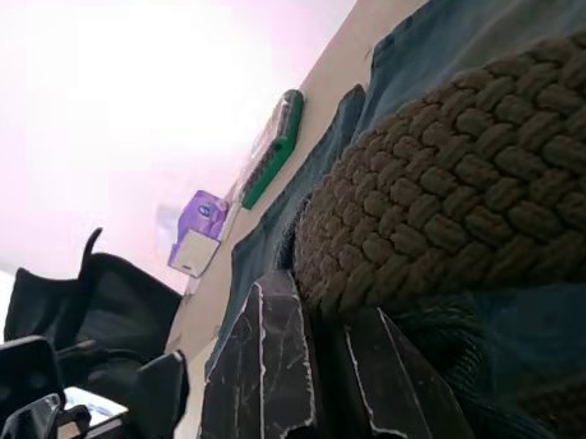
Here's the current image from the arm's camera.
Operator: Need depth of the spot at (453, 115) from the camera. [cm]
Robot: 7.0 cm
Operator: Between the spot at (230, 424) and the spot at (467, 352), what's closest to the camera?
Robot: the spot at (230, 424)
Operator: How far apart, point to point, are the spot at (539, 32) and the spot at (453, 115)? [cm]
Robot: 21.4 cm
